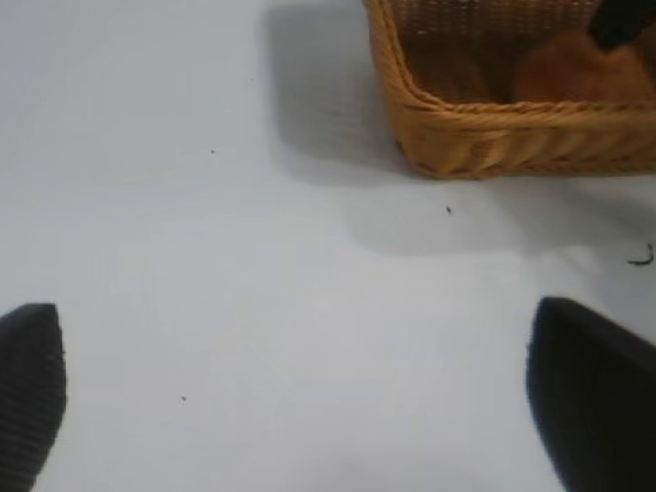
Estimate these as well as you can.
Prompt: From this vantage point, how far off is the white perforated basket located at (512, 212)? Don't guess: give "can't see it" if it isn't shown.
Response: can't see it

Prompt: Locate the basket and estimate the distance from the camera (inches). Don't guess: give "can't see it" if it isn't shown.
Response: (512, 121), 16.0 inches

